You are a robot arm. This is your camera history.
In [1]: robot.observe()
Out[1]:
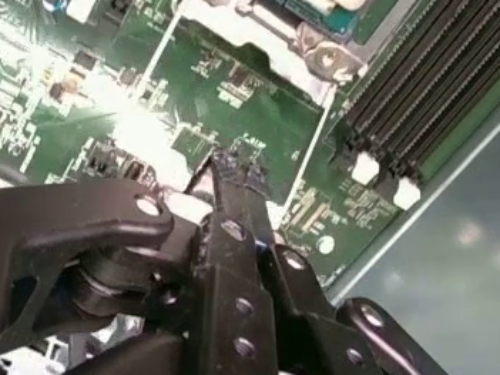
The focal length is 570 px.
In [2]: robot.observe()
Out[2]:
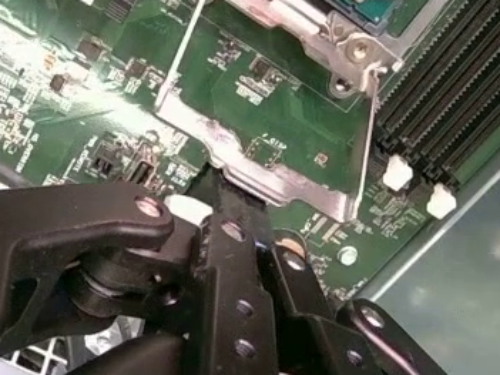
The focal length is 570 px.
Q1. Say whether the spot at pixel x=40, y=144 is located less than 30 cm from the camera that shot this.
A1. Yes.

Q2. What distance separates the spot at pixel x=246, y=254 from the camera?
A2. Approximately 11.6 cm.

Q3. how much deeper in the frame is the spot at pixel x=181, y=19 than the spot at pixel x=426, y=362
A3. Approximately 6.7 cm.

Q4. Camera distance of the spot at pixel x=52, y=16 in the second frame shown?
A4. Approximately 17.6 cm.

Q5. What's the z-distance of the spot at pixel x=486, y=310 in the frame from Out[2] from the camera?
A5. Approximately 19.0 cm.

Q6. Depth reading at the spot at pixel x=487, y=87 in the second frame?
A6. Approximately 19.8 cm.

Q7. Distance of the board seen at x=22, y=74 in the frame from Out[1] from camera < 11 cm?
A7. No.

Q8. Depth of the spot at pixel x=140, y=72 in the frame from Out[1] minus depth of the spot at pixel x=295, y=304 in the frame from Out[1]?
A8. Approximately 9.5 cm.

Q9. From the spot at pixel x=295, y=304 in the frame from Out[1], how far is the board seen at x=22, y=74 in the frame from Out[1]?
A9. Approximately 14.4 cm.

